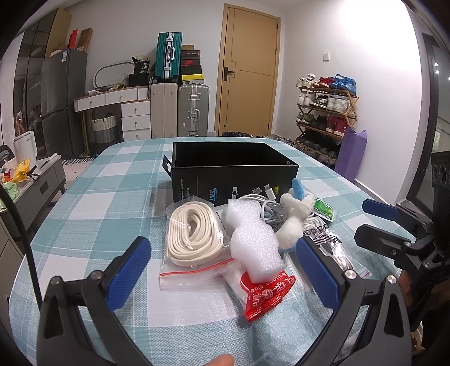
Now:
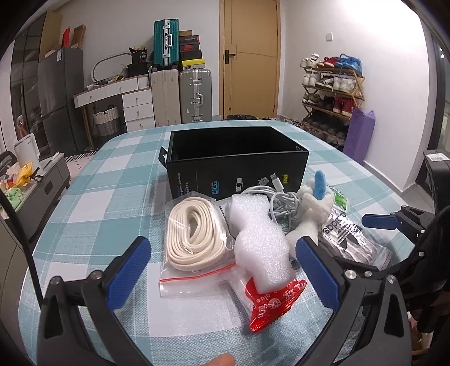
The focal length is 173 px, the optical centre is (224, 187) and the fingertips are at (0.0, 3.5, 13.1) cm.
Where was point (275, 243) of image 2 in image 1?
[266, 239]
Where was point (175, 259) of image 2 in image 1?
[175, 255]
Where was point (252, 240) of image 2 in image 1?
[247, 235]
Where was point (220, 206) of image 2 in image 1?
[217, 211]
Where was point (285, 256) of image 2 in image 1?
[275, 249]
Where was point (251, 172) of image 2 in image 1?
[246, 182]
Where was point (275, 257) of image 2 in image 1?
[267, 250]
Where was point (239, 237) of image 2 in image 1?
[235, 232]
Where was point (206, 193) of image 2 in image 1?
[205, 198]
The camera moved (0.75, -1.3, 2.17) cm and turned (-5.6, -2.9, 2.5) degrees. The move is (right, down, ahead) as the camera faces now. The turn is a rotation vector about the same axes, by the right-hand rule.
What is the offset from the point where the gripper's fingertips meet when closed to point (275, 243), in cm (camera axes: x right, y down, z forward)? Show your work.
Match in image 1: (266, 239)
Lens distortion: small
Without the rotation = (266, 239) rotated by (5.6, 2.9, -2.5) degrees = (276, 220)
Parallax in y = 220 - 243 = -23 px
Pixels from centre = 220 - 187 = 33 px
Depth = (focal length × move down - pixels from centre × move ahead) / parallax = (173 × (-1.3) - 33 × 2.17) / (-23) = (-224.9 - 71.61) / (-23) = -296.51 / (-23) = 12.9 cm
Right of the camera ≈ 4.1 cm
Down from the camera ≈ 4.5 cm
Offset = (right, down, depth) - fingertips = (4.1, 4.5, 12.9) - (0.0, 3.5, 13.1) = (4.1, 1.0, -0.2) cm
Between the fingers? maybe
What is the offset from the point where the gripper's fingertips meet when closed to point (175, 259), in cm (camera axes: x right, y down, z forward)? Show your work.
Match in image 1: (175, 255)
Lens distortion: small
Without the rotation = (175, 255) rotated by (5.6, 2.9, -2.5) degrees = (188, 237)
Parallax in y = 237 - 259 = -22 px
Pixels from centre = 237 - 187 = 50 px
Depth = (focal length × move down - pixels from centre × move ahead) / parallax = (173 × (-1.3) - 50 × 2.17) / (-22) = (-224.9 - 108.5) / (-22) = -333.4 / (-22) = 15.2 cm
Right of the camera ≈ -4.7 cm
Down from the camera ≈ 6.9 cm
Offset = (right, down, depth) - fingertips = (-4.7, 6.9, 15.2) - (0.0, 3.5, 13.1) = (-4.7, 3.4, 2.1) cm
Between the fingers? no
